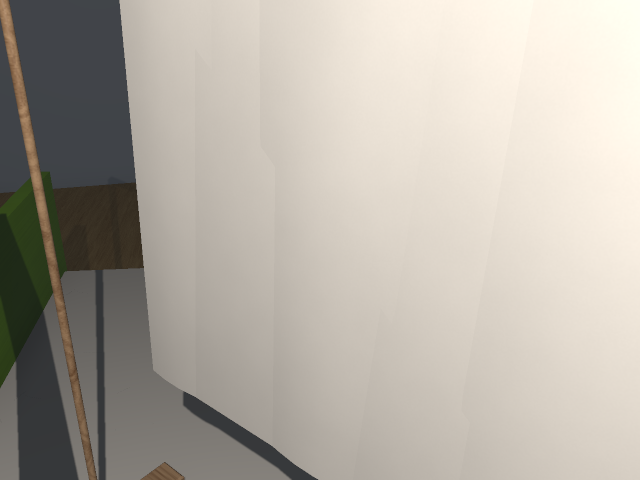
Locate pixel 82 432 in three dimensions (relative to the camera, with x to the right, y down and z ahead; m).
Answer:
(-0.190, 0.154, 0.450)

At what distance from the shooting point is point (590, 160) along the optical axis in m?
0.147

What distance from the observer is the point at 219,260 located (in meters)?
0.258

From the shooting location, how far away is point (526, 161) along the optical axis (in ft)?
0.520

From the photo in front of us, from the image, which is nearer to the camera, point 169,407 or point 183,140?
point 183,140

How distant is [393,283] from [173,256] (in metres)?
0.126

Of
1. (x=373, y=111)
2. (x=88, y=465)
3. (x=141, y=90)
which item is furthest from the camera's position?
(x=88, y=465)

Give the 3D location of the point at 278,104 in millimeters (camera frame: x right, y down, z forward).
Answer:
(-15, -50, 209)

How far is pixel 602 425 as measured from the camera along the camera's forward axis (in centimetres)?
16.6

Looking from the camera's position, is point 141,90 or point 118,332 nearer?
point 141,90

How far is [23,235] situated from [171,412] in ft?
1.082

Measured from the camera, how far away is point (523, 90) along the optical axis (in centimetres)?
15.3

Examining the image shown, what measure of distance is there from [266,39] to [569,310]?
136 millimetres

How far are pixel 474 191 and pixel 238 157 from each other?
0.334 ft

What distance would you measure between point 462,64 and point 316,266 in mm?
94

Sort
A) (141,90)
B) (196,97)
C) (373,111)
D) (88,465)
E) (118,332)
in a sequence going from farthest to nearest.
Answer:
(118,332), (88,465), (141,90), (196,97), (373,111)

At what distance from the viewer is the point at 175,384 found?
12.34 inches

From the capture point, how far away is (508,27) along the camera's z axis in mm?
151

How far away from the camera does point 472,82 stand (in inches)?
6.35

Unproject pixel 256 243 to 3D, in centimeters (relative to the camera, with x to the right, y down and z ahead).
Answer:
(-2.7, 0.1, 23.9)

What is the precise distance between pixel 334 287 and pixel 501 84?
0.097 m

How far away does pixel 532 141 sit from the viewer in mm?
156
